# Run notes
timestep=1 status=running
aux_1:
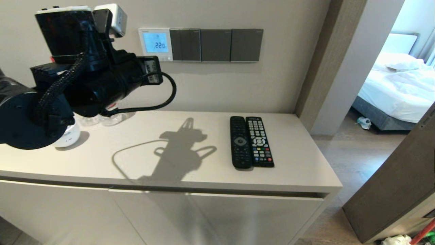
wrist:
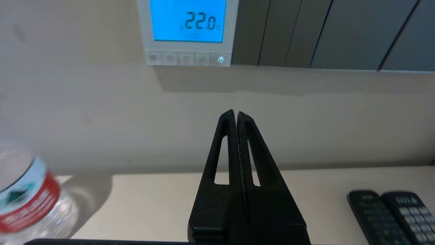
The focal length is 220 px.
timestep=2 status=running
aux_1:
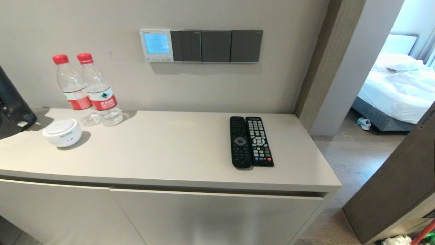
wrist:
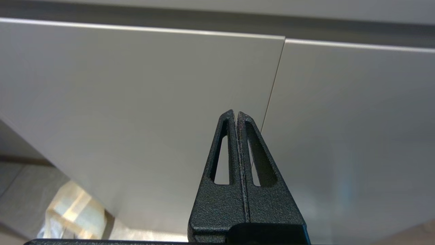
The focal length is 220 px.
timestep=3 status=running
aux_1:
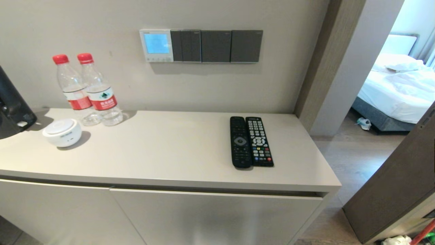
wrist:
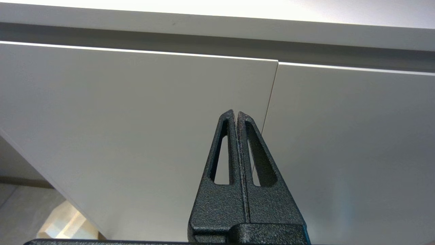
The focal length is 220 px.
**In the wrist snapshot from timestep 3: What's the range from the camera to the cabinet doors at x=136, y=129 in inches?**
Its depth is about 12.3in.

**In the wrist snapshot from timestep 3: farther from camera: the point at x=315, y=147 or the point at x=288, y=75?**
The point at x=315, y=147 lies farther out.

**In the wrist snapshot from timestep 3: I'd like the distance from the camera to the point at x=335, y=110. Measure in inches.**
Around 10.4in.

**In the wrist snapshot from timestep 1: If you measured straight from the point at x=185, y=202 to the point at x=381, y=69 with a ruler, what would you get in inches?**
~11.1in

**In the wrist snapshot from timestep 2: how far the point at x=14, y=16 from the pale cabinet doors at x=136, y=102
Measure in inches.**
About 6.7in apart.

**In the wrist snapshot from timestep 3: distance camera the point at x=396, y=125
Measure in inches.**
Maybe 11.0in.

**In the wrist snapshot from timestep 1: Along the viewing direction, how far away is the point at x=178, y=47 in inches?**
8.1in.

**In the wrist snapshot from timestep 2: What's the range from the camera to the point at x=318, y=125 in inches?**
The depth is 11.9in.

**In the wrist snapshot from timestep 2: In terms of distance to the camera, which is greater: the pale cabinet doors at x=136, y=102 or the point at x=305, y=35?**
That would be the pale cabinet doors at x=136, y=102.

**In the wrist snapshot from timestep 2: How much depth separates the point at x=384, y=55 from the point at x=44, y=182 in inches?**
The point at x=44, y=182 sits 35.6in further back.

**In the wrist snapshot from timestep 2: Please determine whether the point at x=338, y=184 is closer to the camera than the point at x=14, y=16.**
no

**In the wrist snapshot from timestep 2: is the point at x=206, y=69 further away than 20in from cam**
no

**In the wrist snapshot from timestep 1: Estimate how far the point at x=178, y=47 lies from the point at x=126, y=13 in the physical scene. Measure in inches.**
Roughly 2.1in in a straight line.

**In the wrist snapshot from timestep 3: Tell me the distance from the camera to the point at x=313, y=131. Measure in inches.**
Looks like 11.4in.

